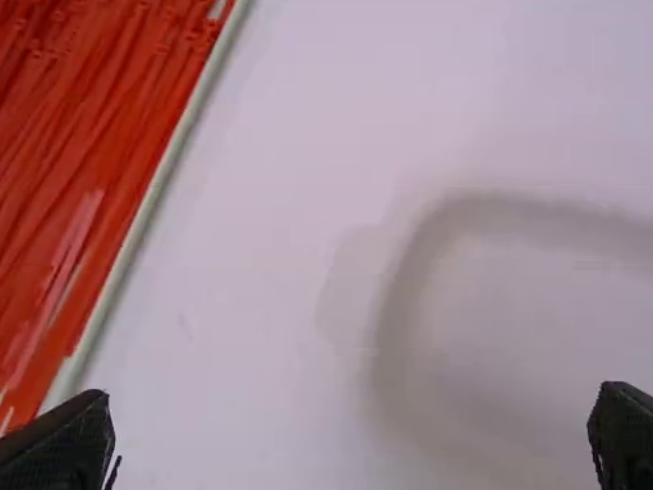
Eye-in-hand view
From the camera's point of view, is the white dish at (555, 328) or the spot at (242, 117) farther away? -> spot at (242, 117)
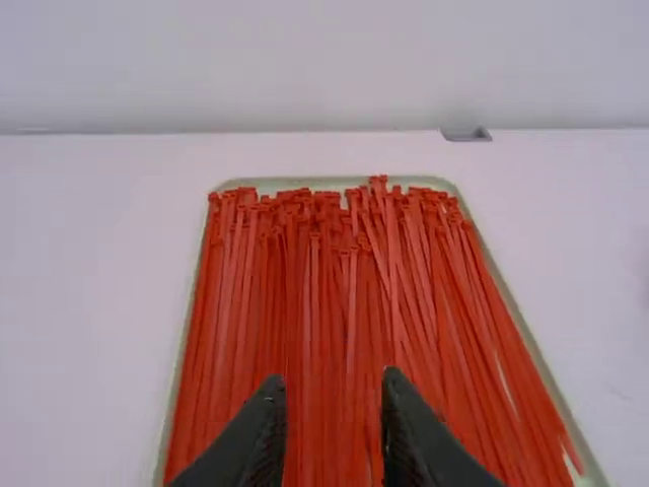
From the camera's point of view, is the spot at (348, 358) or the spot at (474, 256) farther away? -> spot at (474, 256)
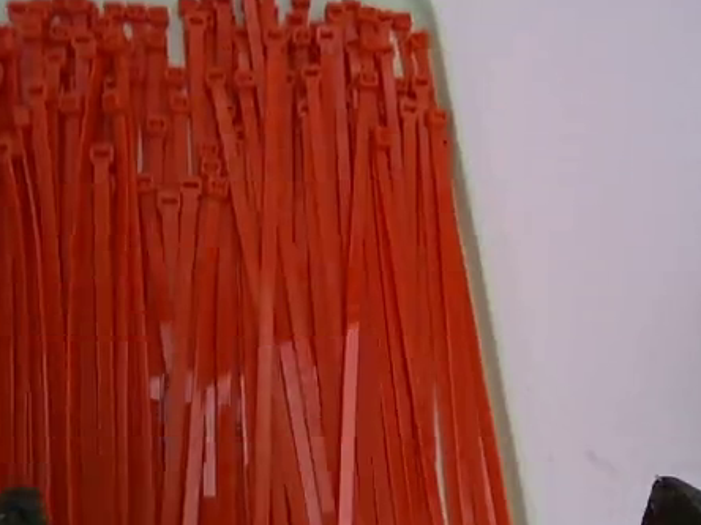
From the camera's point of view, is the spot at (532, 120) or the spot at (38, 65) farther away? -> spot at (532, 120)
